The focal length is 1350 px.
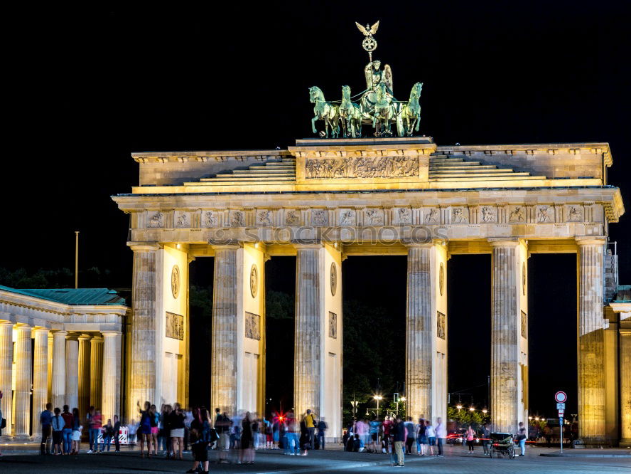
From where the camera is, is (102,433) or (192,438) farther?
(102,433)

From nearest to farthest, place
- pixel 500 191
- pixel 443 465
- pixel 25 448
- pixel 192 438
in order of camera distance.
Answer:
pixel 192 438 < pixel 443 465 < pixel 25 448 < pixel 500 191

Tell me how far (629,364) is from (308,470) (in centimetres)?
3710

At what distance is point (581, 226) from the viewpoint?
7842 centimetres

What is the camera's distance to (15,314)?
7779 centimetres

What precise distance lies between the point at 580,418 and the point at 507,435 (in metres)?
13.9

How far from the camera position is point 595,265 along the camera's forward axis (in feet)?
257

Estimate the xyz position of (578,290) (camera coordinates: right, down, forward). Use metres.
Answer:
(15.39, 3.10, 78.92)

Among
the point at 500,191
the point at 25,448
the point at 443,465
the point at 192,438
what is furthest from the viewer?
the point at 500,191

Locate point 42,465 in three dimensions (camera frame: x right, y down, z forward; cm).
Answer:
(-914, 767, 4546)

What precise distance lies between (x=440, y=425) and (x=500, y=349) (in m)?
12.9

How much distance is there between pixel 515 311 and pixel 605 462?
68.9 feet

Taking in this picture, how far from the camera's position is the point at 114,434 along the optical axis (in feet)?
225

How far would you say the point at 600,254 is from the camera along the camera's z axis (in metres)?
78.2

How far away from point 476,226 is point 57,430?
108 feet

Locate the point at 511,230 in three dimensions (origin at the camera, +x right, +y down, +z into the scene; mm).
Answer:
(11484, -396, 79207)

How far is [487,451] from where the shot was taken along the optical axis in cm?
6917

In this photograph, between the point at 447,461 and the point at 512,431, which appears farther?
the point at 512,431

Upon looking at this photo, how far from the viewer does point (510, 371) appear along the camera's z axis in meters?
78.9

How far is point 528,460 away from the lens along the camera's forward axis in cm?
6101

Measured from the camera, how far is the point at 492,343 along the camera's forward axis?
79717 mm

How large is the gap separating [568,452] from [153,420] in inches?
988
